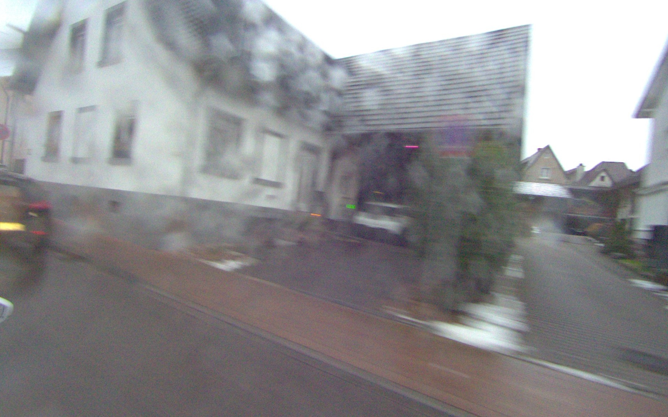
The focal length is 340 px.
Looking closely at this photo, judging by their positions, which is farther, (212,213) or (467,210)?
(212,213)

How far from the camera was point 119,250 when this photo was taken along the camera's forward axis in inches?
305

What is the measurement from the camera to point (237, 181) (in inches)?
384

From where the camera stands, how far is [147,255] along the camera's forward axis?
7.70 metres

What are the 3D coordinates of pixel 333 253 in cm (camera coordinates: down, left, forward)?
(96, 7, 962)

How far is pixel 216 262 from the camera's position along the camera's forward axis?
25.3ft

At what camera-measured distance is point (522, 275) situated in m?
9.46

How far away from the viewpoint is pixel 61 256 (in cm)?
703

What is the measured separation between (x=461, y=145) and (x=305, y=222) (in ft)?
23.4

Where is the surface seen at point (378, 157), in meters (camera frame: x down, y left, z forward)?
(-2.75, -2.05, 16.37)

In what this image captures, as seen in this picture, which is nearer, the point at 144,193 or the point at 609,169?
the point at 144,193

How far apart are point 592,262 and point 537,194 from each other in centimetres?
2498

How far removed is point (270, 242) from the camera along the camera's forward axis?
444 inches

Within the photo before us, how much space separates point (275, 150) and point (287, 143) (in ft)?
2.04

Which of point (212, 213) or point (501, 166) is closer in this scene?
point (501, 166)

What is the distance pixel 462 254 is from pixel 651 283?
414 inches

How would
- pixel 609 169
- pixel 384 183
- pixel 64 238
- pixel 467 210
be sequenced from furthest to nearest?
1. pixel 609 169
2. pixel 384 183
3. pixel 64 238
4. pixel 467 210

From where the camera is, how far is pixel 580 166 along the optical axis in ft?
167

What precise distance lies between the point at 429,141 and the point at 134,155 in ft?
24.9

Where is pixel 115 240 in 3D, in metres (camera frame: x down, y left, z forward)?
(0.55, 5.56, 8.69)

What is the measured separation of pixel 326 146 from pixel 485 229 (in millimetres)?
9106

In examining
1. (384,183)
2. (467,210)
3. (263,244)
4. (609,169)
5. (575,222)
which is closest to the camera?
(467,210)

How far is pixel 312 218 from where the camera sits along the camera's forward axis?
11196 mm
